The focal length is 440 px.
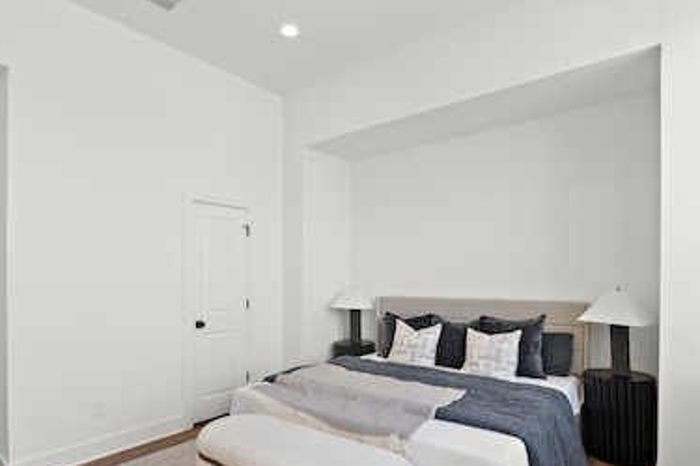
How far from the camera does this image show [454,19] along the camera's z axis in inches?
135

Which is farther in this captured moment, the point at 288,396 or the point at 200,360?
the point at 200,360

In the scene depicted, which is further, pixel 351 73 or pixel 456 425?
pixel 351 73

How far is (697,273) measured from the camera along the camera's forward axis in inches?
96.2

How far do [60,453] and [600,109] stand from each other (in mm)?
4671

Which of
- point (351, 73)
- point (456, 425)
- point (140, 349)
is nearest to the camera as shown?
point (456, 425)

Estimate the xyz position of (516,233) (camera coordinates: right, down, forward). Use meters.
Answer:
(1.46, 0.03, 3.92)

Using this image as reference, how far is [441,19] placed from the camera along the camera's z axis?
343 cm

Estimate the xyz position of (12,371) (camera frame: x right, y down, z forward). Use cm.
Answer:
(-214, 89, 269)

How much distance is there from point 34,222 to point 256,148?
81.4 inches

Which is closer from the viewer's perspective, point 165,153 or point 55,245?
point 55,245

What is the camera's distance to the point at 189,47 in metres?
3.77

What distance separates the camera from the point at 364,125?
157 inches

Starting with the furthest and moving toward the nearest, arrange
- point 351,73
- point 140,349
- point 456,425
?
1. point 351,73
2. point 140,349
3. point 456,425

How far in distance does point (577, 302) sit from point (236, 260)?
2.98m

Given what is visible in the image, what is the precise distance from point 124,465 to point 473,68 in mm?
3759

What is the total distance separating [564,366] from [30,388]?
3737 millimetres

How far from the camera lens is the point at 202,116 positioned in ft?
13.0

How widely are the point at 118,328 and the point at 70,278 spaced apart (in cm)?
50

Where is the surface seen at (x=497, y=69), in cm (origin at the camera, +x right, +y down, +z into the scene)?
(104, -113, 327)

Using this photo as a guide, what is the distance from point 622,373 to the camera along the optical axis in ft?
9.52

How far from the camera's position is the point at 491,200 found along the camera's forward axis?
161 inches

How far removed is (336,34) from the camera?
11.9 ft
